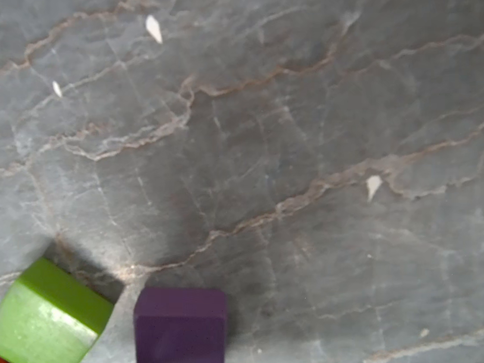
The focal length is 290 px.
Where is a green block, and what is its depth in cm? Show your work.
Position in the image: (47, 323)
Opposite edges: (5, 296), (86, 352)
Apparent size = √((86 - 5)² + (352 - 296)²) = 98 px
Real size ≈ 3.0 cm
Distance from the camera = focal length · real size / apparent size = 290 · 3.0 / 98 = 8.9 cm
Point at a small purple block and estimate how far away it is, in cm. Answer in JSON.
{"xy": [179, 316], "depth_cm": 8.6}
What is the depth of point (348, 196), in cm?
9.4
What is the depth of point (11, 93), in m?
0.084
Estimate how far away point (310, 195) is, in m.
0.094
